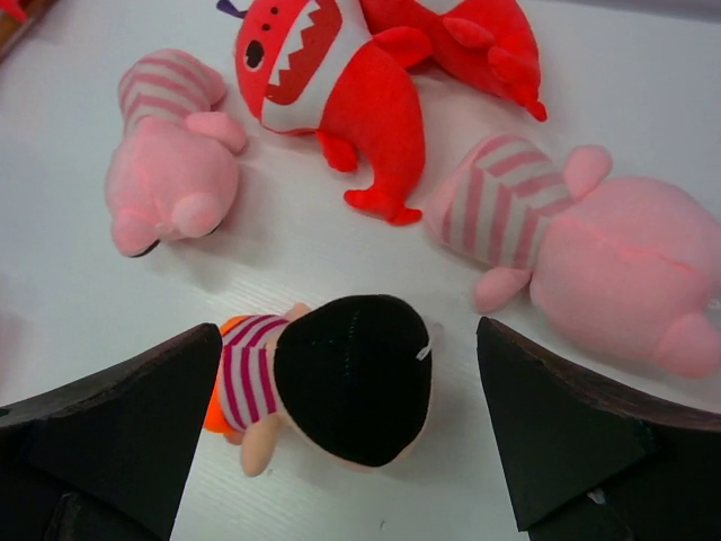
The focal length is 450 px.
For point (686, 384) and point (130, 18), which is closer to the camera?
point (686, 384)

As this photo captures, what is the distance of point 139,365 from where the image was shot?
10.3cm

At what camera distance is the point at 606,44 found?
1.213 ft

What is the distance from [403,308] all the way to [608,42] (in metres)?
0.296

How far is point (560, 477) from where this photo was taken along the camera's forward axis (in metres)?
0.087

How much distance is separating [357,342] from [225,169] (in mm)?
198

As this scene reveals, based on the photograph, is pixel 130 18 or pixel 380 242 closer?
pixel 380 242

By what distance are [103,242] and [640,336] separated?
1.469 ft

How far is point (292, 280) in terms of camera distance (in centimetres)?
37.2

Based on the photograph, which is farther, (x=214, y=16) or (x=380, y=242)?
(x=214, y=16)

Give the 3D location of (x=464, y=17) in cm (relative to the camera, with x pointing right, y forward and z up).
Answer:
(7.5, 32.7, 19.0)

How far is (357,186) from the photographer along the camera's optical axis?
0.383m

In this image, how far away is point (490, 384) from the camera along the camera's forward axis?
13.5 cm

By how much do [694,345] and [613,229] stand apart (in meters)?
0.074

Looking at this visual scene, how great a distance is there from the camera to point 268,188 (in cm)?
40.2

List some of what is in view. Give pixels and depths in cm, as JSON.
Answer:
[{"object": "black-haired doll", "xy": [355, 378], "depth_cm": 24.1}, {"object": "toothy monster", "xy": [327, 79], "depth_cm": 32.7}]

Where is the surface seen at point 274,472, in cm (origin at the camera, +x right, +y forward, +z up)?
(-6.6, 33.1, -14.9)

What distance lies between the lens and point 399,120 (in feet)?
1.076
